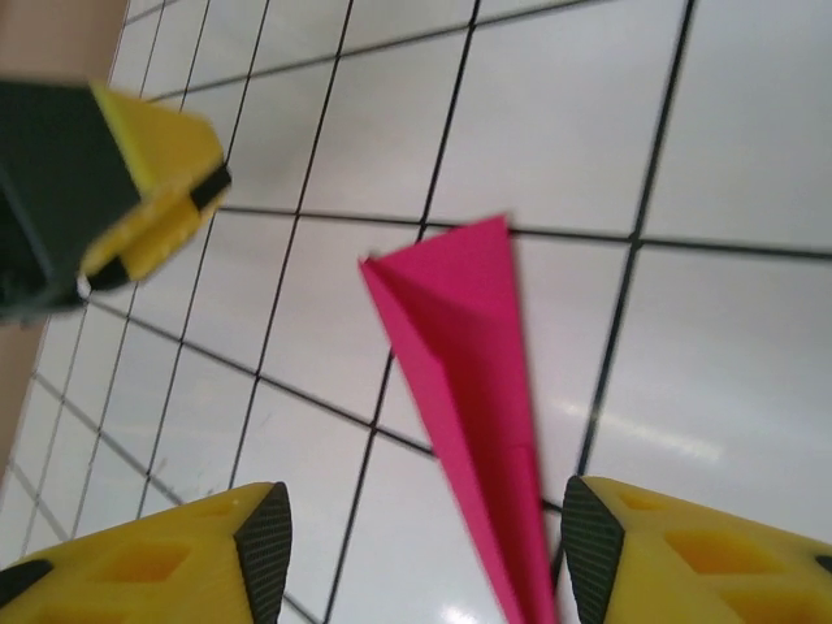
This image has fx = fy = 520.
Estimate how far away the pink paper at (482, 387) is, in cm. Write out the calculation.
Physical size ≈ 14.7 cm
Edges: (431, 239), (550, 581)
Apparent size = √((550 − 431)² + (581 − 239)²) = 362 px
Depth = focal length × physical size / apparent size = 520 × 14.7 / 362 = 21.1 cm
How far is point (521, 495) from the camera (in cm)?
19.1
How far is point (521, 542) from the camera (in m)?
0.187
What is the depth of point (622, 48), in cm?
19.8
